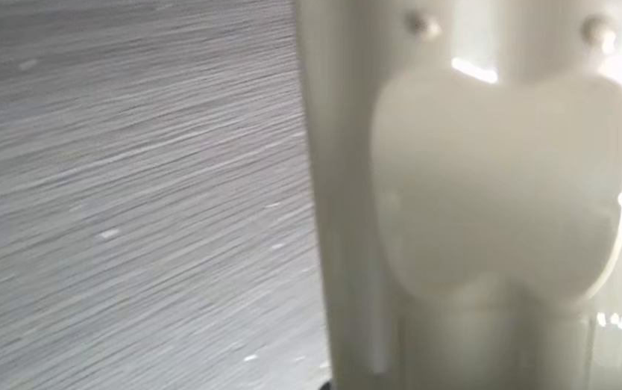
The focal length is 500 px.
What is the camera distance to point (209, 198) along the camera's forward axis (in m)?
0.27

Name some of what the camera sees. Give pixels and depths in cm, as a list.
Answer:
- remote control (506, 162): 5.2 cm

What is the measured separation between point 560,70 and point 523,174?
0.01 m

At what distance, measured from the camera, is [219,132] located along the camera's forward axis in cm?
27.4

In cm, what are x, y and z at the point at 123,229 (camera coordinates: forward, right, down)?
(25.8, -7.5, 1.2)

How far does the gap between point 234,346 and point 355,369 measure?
0.703 ft

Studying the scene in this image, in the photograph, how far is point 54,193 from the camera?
9.79 inches

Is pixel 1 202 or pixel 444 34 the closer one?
pixel 444 34

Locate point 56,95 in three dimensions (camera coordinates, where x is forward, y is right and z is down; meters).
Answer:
(0.249, -0.099, -0.041)

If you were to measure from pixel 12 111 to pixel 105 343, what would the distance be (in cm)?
9.4

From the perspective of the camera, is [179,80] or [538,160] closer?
[538,160]

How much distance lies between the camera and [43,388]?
0.25 metres

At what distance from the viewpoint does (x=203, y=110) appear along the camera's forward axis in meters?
0.27

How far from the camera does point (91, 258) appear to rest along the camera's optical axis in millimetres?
253

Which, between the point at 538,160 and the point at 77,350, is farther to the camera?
the point at 77,350

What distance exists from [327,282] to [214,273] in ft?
0.69

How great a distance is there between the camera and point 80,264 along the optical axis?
0.25 meters

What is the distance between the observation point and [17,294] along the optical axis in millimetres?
244
